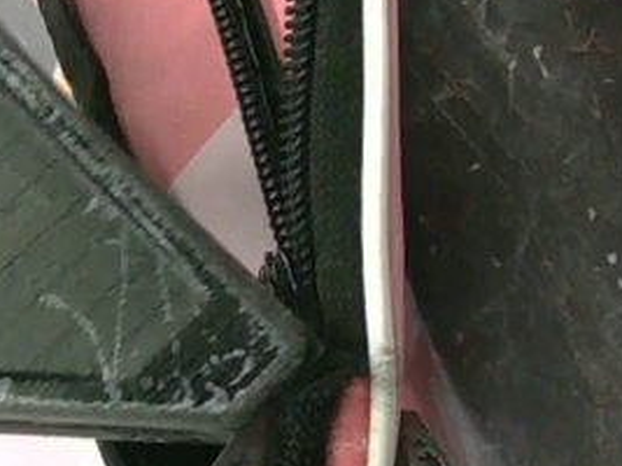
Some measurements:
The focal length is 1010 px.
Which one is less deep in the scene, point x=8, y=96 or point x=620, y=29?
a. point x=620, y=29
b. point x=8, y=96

b

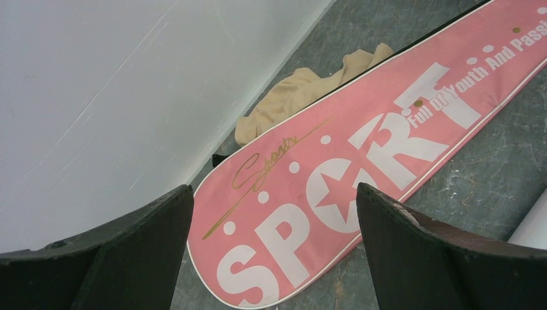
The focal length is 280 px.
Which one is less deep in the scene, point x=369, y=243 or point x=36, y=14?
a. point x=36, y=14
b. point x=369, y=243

b

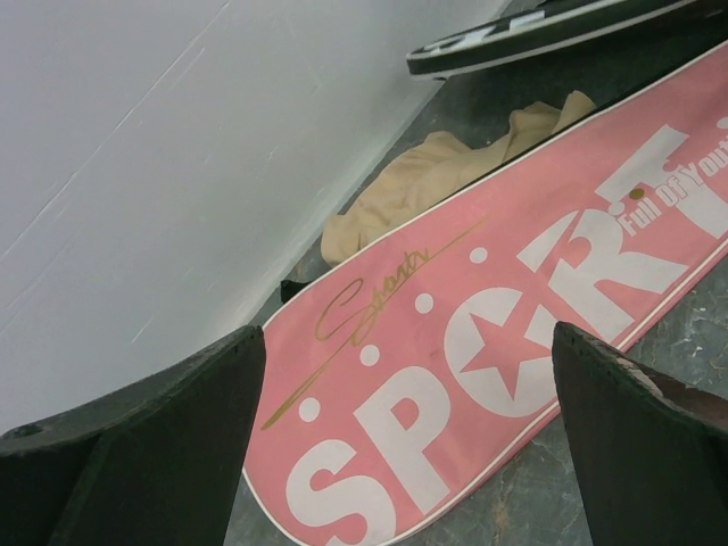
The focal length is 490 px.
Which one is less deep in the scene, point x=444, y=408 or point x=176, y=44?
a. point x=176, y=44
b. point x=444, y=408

b

